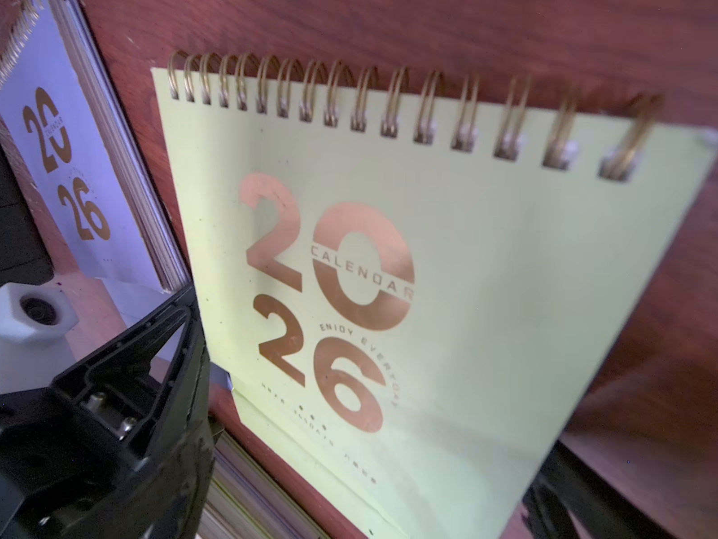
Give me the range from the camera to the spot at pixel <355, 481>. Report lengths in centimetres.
~13.6 cm.
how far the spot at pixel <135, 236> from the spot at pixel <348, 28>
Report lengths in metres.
~0.176 m.
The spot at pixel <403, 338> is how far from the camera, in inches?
~3.6 in.
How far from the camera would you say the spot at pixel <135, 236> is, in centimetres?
~18.5 cm.
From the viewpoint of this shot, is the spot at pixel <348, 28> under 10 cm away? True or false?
True.
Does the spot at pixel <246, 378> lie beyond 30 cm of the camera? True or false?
False.
